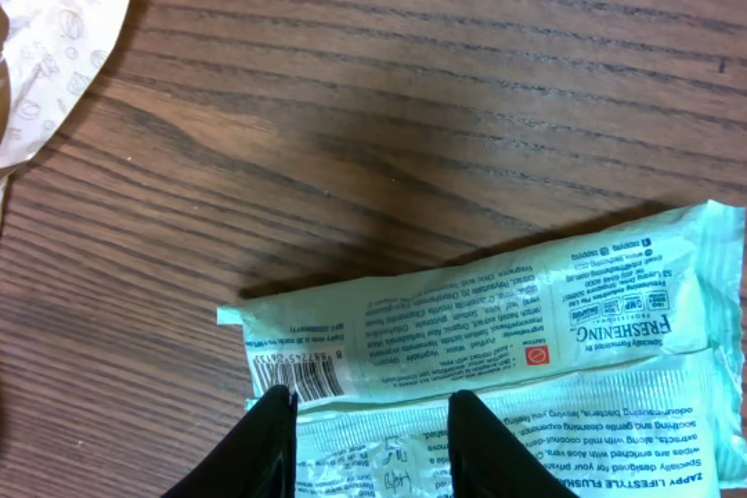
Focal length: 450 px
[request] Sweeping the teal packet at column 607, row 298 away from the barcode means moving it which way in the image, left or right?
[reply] Right.
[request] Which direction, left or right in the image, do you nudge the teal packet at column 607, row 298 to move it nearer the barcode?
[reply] Left.
